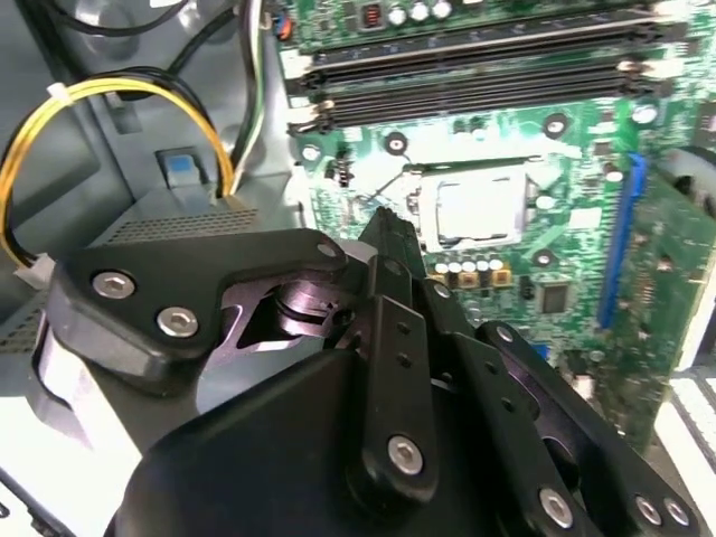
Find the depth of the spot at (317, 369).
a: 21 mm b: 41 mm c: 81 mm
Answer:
c: 81 mm
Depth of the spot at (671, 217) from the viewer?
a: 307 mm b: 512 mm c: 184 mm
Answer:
c: 184 mm
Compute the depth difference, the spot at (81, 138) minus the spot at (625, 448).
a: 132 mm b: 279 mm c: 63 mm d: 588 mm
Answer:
a: 132 mm
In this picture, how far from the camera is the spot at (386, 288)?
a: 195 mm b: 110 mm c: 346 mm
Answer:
b: 110 mm
